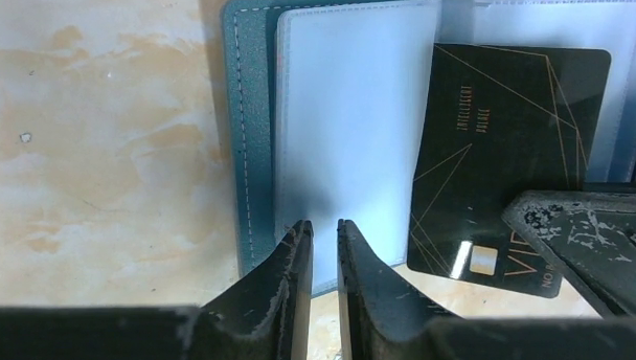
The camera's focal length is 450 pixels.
So how far is the spot at [412, 171] from the spot at [151, 164]?
a: 0.02m b: 0.04m c: 0.09m

c

From the spot at [211, 29], how far is the spot at [48, 263]?
a: 0.11m b: 0.08m c: 0.17m d: 0.05m

b

What's the range from the camera to the spot at [412, 171]?
a: 0.16m b: 0.05m c: 0.03m d: 0.09m

a

What distance separates the spot at [151, 164] from the camera?
a: 0.06m b: 0.13m

b

The spot at [173, 65] or the spot at [277, 233]: which one is farther away from the camera?
a: the spot at [277, 233] b: the spot at [173, 65]

a

depth from camera for the spot at [93, 203]
a: 0.25m b: 0.12m c: 0.52m

b

How long would a straight line from the spot at [277, 233] to the spot at [173, 65] be?
a: 0.06m b: 0.12m

a

